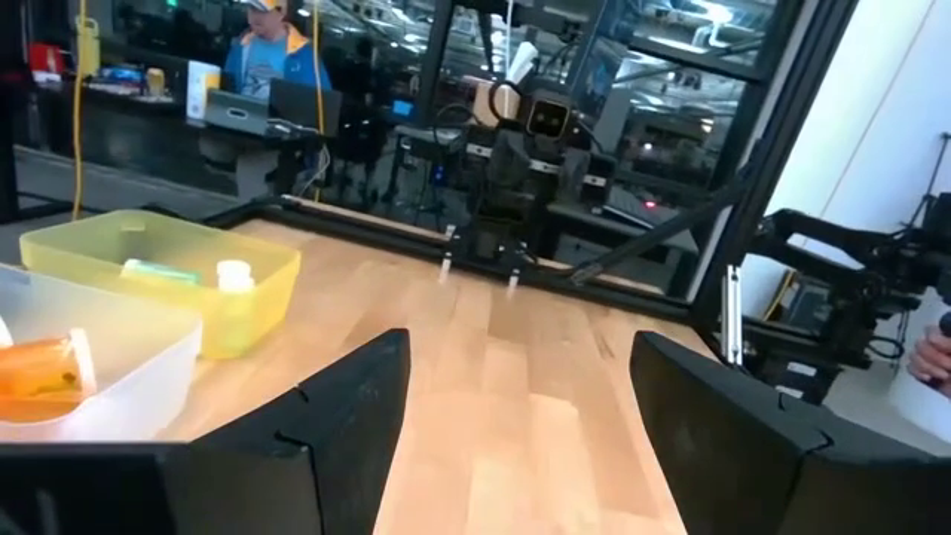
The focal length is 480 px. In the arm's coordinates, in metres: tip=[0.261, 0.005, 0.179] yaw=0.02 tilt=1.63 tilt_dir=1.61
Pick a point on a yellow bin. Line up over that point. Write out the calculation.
Yellow bin: pixel (242, 320)
Where the gripper would land: below the picture
Gap right in the picture ≈ -0.176 m
Gap up in the picture ≈ 0.271 m
Picture right, in the arm's axes = (cos(yaw), sin(yaw)) = (cos(0.02), sin(0.02)) = (1.000, 0.020)
Picture up, in the arm's axes = (-sin(yaw), cos(yaw)) = (-0.020, 1.000)
Move = gap right · picture right + gap up · picture up = -0.176 · (1.000, 0.020) + 0.271 · (-0.020, 1.000) = (-0.181, 0.267) m
Goal = tip + move = (0.261, 0.005) + (-0.181, 0.267) = (0.080, 0.272) m
Distance to move = √((-0.181)² + 0.267²) = 0.323 m
Lined up before the move (within 0.02 m)? 0.323 ≥ 0.02, so no
